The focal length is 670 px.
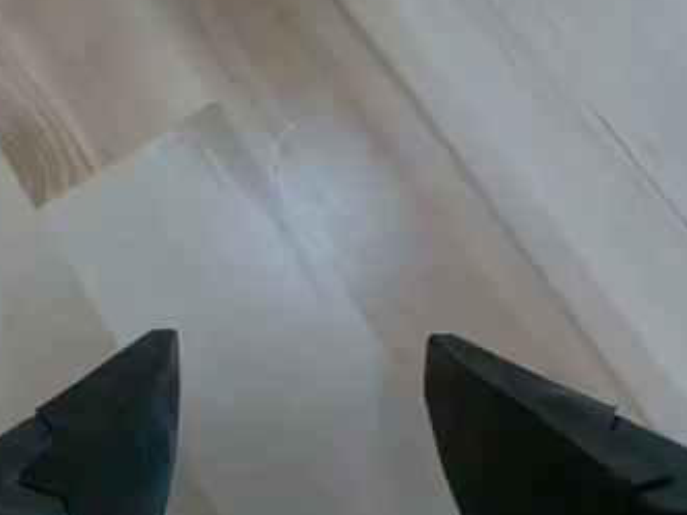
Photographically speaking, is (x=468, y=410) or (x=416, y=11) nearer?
(x=468, y=410)

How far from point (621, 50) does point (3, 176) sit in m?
0.135

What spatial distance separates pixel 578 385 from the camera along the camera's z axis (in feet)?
0.450

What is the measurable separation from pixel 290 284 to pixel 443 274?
3.1 centimetres

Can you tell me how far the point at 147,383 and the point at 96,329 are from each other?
5.4cm

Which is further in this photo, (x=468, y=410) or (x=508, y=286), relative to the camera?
(x=508, y=286)

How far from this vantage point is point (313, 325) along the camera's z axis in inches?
5.29

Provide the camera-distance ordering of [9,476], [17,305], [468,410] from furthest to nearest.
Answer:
[17,305] > [468,410] > [9,476]

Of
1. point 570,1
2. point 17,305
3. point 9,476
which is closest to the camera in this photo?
point 9,476

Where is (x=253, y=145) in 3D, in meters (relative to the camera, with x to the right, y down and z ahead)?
(-0.019, -0.024, 0.140)

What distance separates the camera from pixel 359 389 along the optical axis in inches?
5.24

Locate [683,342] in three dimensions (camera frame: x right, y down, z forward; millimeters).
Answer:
(65, 16, 141)

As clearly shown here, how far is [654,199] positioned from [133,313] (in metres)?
0.108

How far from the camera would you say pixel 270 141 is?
14.0 centimetres

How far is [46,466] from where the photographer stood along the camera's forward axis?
2.32 inches

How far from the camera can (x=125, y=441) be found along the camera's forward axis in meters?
0.073

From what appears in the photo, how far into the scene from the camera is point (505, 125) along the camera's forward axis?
0.145m

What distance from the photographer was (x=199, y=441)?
0.421 feet

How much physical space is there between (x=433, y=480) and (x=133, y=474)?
0.233ft

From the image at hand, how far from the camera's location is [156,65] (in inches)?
5.54

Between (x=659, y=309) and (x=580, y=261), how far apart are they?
1.7 centimetres

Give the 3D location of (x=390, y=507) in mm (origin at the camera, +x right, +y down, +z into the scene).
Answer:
(8, 47, 130)

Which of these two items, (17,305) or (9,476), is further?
(17,305)
